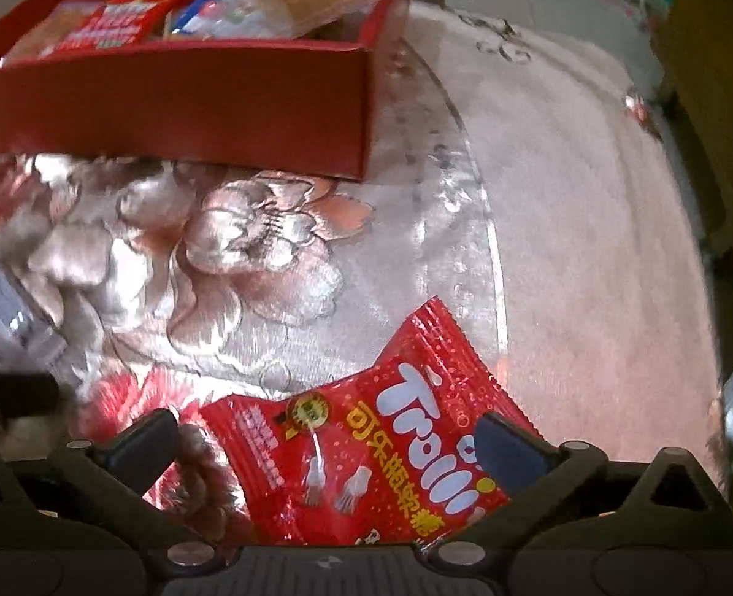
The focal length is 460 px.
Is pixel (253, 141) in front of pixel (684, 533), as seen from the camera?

no

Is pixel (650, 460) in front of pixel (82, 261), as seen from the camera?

yes

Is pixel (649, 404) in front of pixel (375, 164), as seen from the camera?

yes

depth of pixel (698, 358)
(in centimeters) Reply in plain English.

Somewhere near 16.4 centimetres.

